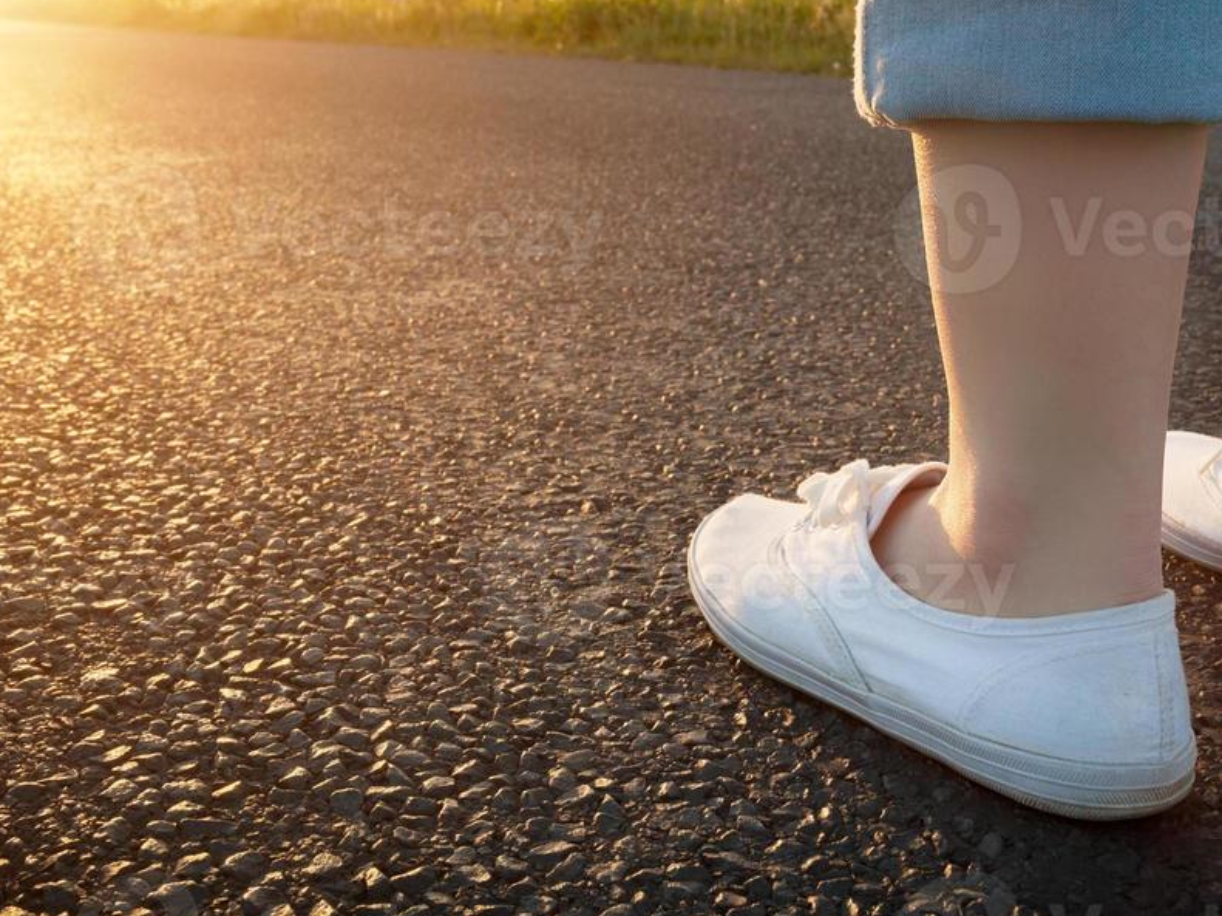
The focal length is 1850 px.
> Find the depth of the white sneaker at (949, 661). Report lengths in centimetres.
Approximately 71.9 cm.
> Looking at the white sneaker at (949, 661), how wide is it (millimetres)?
Approximately 108 mm.
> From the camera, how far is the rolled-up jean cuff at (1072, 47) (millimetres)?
Approximately 624 mm.
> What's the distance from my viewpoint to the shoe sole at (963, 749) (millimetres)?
Approximately 708 mm.
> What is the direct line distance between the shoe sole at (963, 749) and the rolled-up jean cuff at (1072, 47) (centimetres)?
Approximately 27.2 cm.
